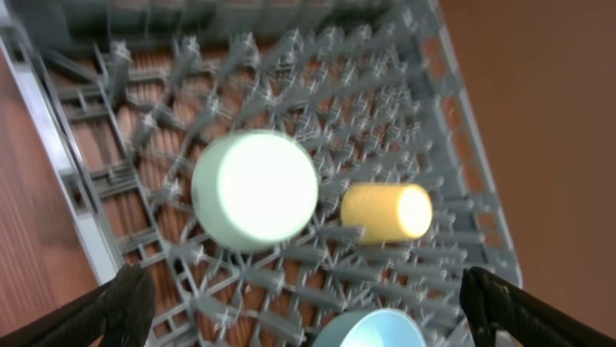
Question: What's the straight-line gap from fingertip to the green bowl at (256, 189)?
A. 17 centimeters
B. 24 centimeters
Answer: A. 17 centimeters

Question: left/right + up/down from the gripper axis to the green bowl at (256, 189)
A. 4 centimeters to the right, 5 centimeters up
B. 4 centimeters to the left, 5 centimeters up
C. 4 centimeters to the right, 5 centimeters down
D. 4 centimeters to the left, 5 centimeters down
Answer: D. 4 centimeters to the left, 5 centimeters down

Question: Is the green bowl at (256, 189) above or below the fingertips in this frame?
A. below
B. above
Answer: B. above

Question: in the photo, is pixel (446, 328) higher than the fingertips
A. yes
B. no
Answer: B. no

